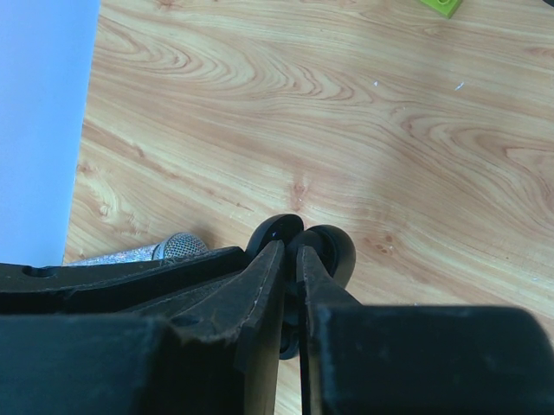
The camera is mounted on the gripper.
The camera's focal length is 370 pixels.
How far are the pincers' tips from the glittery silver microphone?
About 24.6 centimetres.

